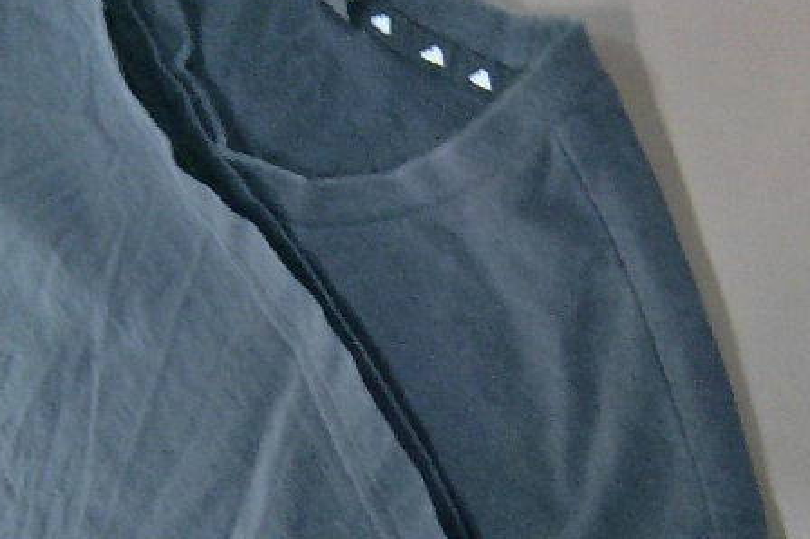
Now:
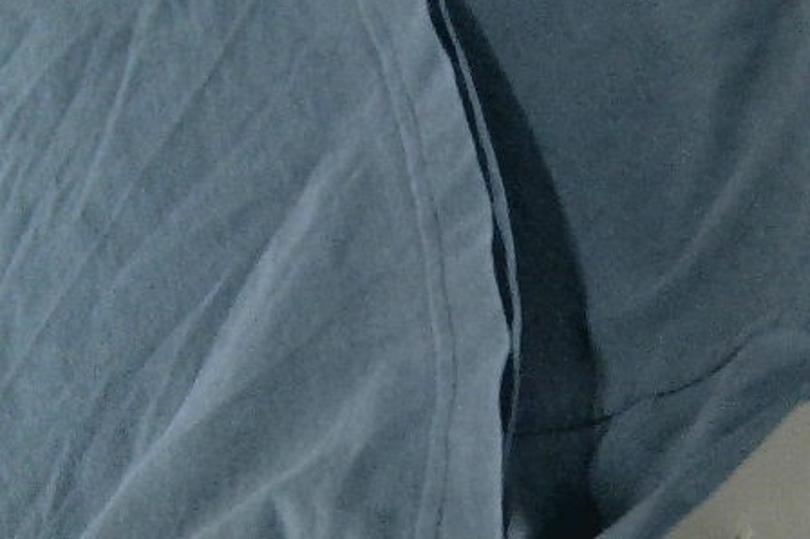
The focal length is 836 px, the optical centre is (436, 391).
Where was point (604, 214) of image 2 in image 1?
out of view
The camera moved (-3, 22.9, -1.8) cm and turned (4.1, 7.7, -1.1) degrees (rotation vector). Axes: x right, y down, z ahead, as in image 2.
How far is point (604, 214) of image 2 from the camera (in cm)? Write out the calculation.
Match in image 1: out of view, so can't triangulate
Depth by eye ≈ 17.9 cm
